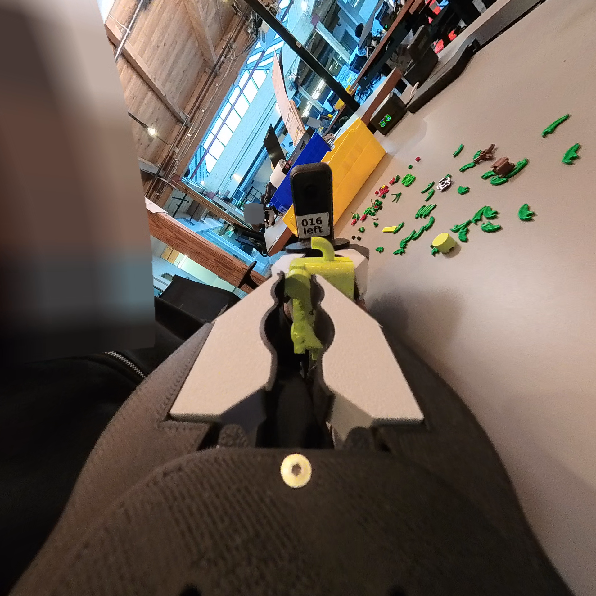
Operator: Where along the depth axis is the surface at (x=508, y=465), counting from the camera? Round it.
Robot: Roughly 13 centimetres.
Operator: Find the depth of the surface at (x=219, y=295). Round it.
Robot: 170 centimetres, roughly.
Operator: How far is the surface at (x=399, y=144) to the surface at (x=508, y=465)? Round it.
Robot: Somewhere around 61 centimetres.
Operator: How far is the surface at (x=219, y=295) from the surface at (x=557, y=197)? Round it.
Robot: It's about 168 centimetres.
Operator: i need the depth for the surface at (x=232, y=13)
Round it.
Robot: About 496 centimetres from the camera.
